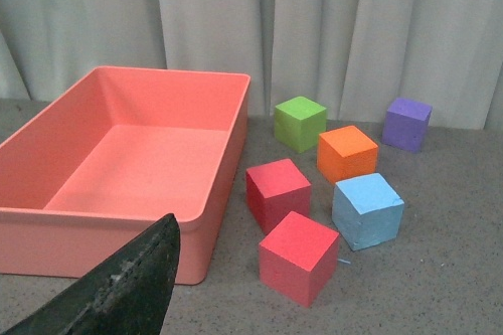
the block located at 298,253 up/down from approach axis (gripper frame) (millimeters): down by 206
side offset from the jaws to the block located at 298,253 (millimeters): left by 18
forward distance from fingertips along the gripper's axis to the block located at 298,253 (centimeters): 20.8
